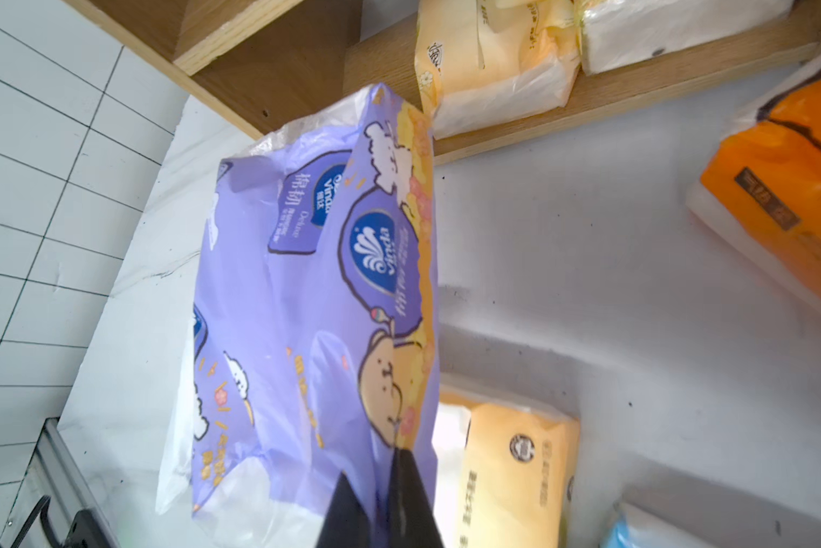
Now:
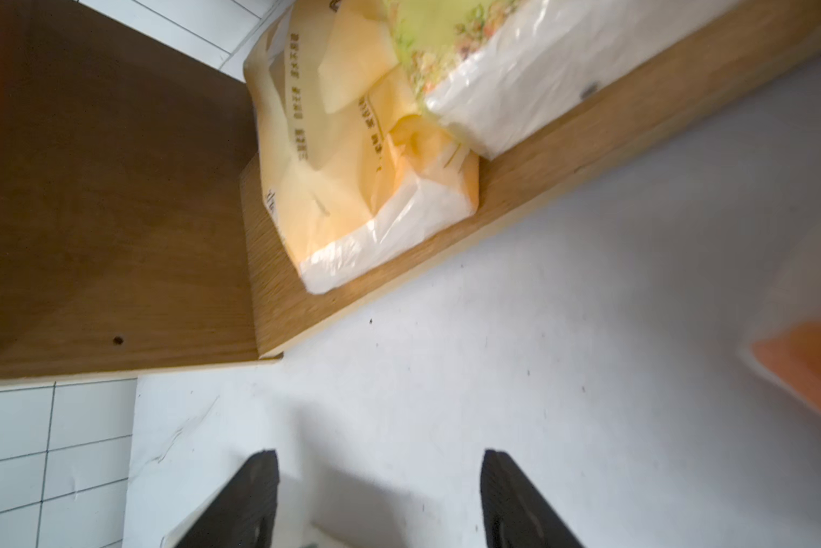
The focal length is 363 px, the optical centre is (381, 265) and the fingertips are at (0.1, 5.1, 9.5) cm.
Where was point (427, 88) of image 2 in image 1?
[589, 4]
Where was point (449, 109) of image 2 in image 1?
[594, 22]
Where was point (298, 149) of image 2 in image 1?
[482, 16]
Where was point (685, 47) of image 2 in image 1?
[713, 46]
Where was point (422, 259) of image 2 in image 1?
[512, 131]
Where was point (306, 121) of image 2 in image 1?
[487, 3]
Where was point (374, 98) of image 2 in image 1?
[539, 6]
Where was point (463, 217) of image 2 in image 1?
[557, 106]
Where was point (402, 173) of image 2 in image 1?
[545, 55]
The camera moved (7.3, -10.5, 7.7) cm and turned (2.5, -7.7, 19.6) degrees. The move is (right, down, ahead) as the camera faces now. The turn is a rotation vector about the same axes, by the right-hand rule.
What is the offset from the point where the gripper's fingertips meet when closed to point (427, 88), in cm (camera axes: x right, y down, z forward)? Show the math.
Match in image 1: (589, 4)
Lens distortion: small, but non-square pixels can throw off triangulation
Depth ≈ 10.8 cm
Right of the camera ≈ 1.4 cm
Down from the camera ≈ -4.9 cm
From the fingertips = (right, down, depth) - fingertips = (1.4, -4.9, 10.8) - (0.1, 5.1, 9.5) = (1.3, -10.0, 1.3) cm
Between the fingers? no
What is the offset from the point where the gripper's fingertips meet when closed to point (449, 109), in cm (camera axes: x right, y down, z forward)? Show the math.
Match in image 1: (594, 22)
Lens distortion: small, but non-square pixels can throw off triangulation
Depth ≈ 10.9 cm
Right of the camera ≈ 2.0 cm
Down from the camera ≈ -4.3 cm
From the fingertips = (right, down, depth) - fingertips = (2.0, -4.3, 10.9) - (0.1, 5.1, 9.5) = (1.9, -9.4, 1.4) cm
Between the fingers? no
